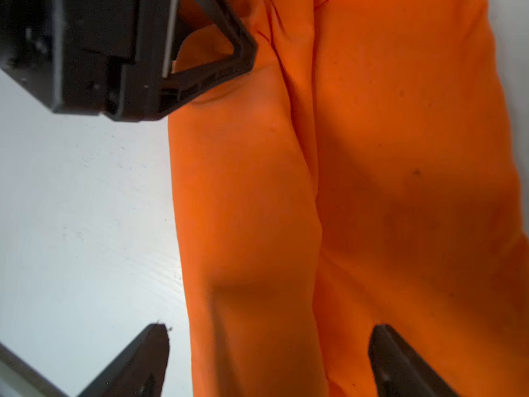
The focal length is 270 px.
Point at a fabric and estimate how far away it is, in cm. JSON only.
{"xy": [345, 183], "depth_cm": 17.3}
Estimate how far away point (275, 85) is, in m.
0.15
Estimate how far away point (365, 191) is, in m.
0.17
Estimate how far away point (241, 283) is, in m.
0.12
